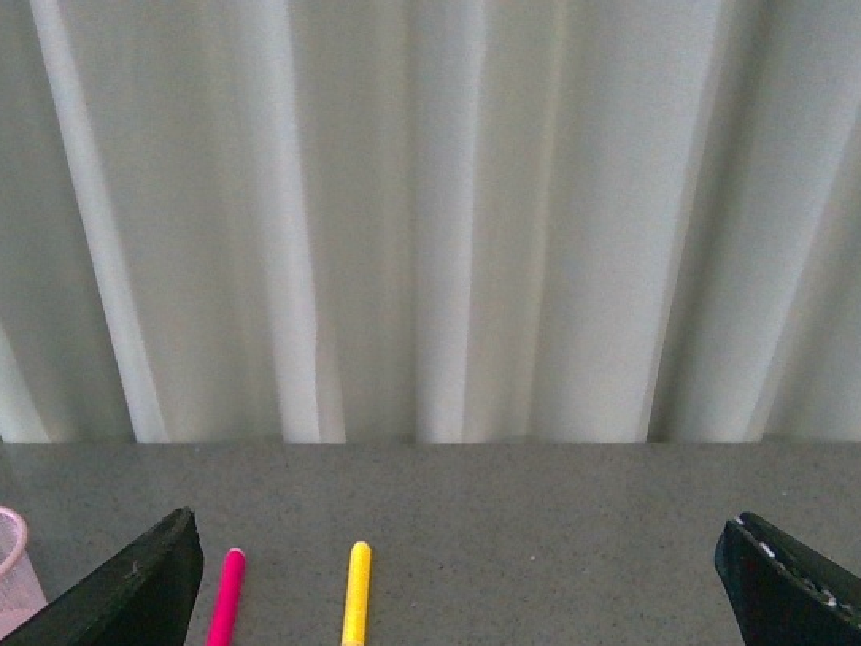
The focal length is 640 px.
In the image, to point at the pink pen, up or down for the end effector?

Down

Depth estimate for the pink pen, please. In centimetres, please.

Roughly 41.8 centimeters

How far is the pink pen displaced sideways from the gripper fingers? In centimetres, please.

12.8 centimeters to the left

